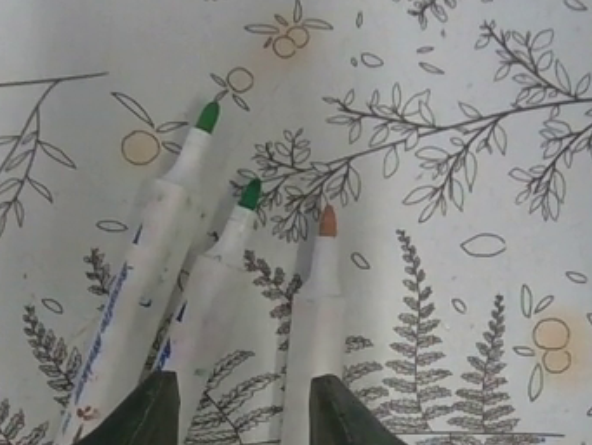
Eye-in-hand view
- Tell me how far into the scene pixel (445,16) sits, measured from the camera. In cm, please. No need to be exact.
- 18 centimeters.
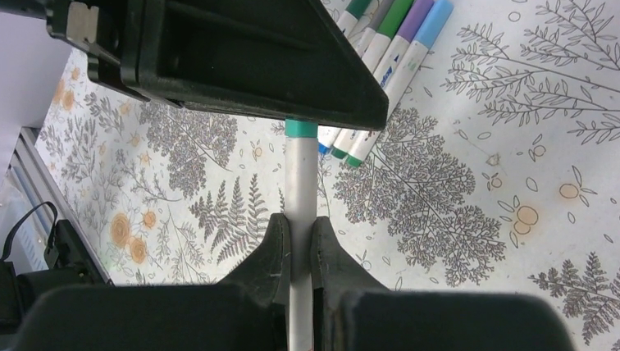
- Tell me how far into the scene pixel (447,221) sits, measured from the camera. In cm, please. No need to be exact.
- 23 centimeters.
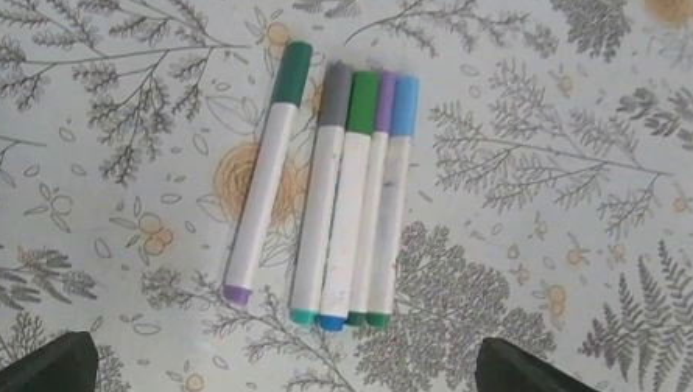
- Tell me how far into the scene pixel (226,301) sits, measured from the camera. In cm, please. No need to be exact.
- 29 centimeters.
